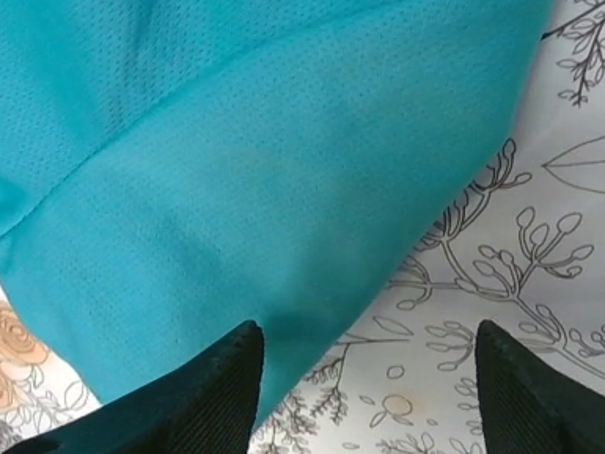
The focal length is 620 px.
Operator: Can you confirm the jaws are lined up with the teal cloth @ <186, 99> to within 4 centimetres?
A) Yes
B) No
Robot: B)
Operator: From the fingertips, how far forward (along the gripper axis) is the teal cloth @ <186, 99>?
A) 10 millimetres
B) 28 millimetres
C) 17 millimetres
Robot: B)
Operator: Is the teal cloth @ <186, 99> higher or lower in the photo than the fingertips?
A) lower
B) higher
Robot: B)
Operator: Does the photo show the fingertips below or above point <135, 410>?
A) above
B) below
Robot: A)
